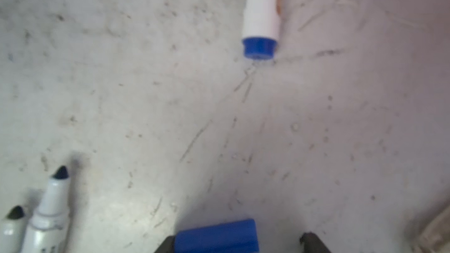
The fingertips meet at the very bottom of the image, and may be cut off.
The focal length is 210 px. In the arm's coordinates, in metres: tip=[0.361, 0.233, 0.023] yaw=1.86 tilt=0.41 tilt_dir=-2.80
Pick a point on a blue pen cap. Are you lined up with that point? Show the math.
Blue pen cap: pixel (217, 243)
Spot straight below the gripper: (237, 245)
Gap right in the picture ~ -0.008 m
Gap up in the picture ~ 0.005 m
Picture right, in the arm's axes = (cos(yaw), sin(yaw)) = (cos(1.86), sin(1.86)) = (-0.285, 0.958)
Picture up, in the arm's axes = (-sin(yaw), cos(yaw)) = (-0.958, -0.285)
Move = gap right * picture right + gap up * picture up = -0.008 * (-0.285, 0.958) + 0.005 * (-0.958, -0.285) = (-0.003, -0.009) m
Goal = tip + move = (0.361, 0.233) + (-0.003, -0.009) = (0.358, 0.224) m
Length of the move = sqrt((-0.003)**2 + (-0.009)**2) = 0.009 m
Lined up (within 0.02 m)? 0.009 < 0.02, so yes
